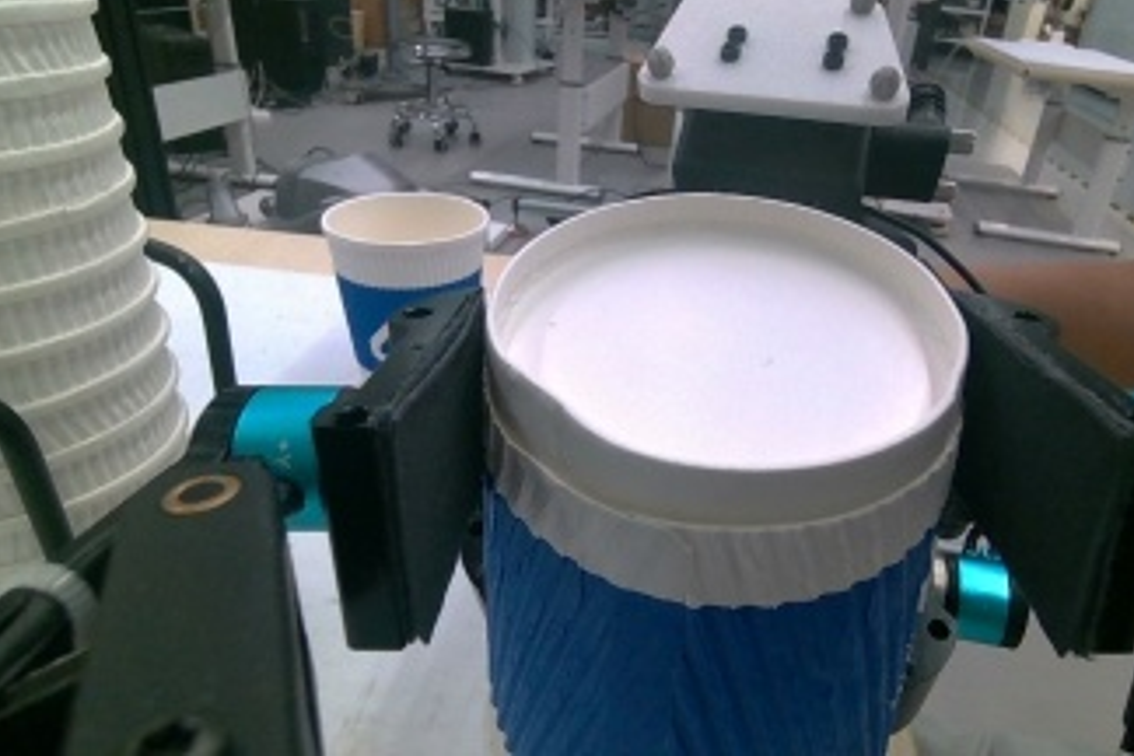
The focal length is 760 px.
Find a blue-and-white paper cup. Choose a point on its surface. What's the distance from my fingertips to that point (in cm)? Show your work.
Where the fingertips would meet: at (714, 377), depth ≈ 11.2 cm
Blue-and-white paper cup: at (729, 344), depth ≈ 9.4 cm
Ahead = object depth − fingertip depth = 9.4 − 11.2 = -1.8 cm
Right of the fingertips ≈ 0.0 cm
Down from the fingertips ≈ -0.5 cm
Total distance = √(ahead² + right² + down²) = √((-1.8)² + 0.0² + (-0.5)²) = 1.9 cm
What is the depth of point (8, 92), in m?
0.154
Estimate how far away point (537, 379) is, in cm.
8.8
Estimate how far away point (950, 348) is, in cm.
9.2
